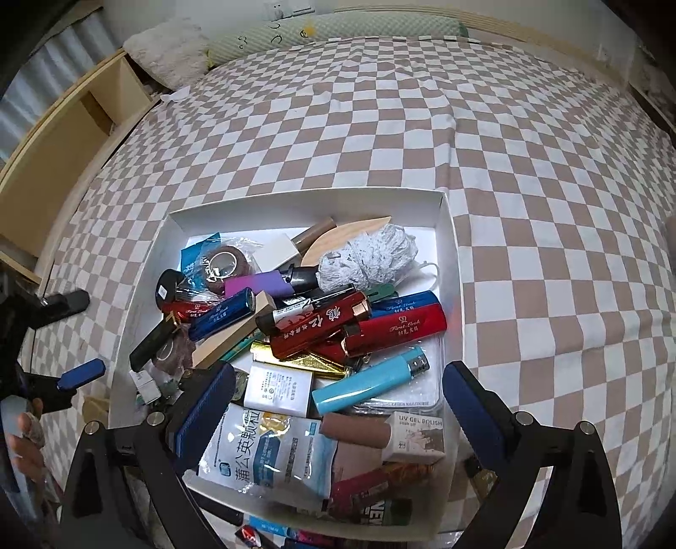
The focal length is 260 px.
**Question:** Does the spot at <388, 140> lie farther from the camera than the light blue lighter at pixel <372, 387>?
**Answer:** yes

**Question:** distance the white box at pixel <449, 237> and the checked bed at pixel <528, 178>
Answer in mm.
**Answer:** 192 millimeters

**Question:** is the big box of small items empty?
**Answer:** no, it's packed with lots of small items.

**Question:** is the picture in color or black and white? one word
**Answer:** color

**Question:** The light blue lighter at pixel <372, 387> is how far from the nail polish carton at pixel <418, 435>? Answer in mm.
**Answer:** 46 millimeters

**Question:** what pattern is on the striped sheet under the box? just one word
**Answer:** checkered

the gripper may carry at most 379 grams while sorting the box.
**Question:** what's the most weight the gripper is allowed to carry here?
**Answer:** it can carry at most 379 grams.

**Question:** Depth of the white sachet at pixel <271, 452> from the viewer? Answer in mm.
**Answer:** 148 millimeters

